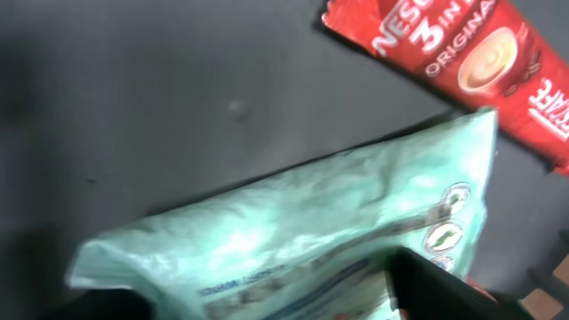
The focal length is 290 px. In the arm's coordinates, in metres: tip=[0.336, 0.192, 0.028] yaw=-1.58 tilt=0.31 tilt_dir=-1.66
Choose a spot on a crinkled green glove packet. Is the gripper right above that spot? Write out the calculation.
Crinkled green glove packet: at (268, 252)
Where the gripper would land: (282, 262)
Gap right in the image ≈ -0.008 m
Gap up in the image ≈ 0.017 m
Image right, in the arm's axes = (cos(yaw), sin(yaw)) = (cos(-1.58), sin(-1.58)) = (-0.009, -1.000)
Image up, in the arm's axes = (-sin(yaw), cos(yaw)) = (1.000, -0.009)
Move = gap right × image right + gap up × image up = -0.008 × (-0.009, -1.000) + 0.017 × (1.000, -0.009) = (0.017, 0.008) m
Target = tip + move = (0.336, 0.192) + (0.017, 0.008) = (0.353, 0.200) m
Length of the move = √(0.017² + 0.008²) = 0.019 m
Lined up (within 0.02 m)? 0.019 < 0.02, so yes
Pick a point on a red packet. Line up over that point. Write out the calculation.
Red packet: at (463, 43)
Where the gripper would land: (282, 262)
Gap right in the image ≈ 0.051 m
Gap up in the image ≈ 0.066 m
Image right, in the arm's axes = (cos(yaw), sin(yaw)) = (cos(-1.58), sin(-1.58)) = (-0.009, -1.000)
Image up, in the arm's axes = (-sin(yaw), cos(yaw)) = (1.000, -0.009)
Move = gap right × image right + gap up × image up = 0.051 × (-0.009, -1.000) + 0.066 × (1.000, -0.009) = (0.066, -0.052) m
Target = tip + move = (0.336, 0.192) + (0.066, -0.052) = (0.402, 0.140) m
Length of the move = √(0.066² + (-0.052)²) = 0.084 m
Lined up already (within 0.02 m)? 0.084 ≥ 0.02, so no
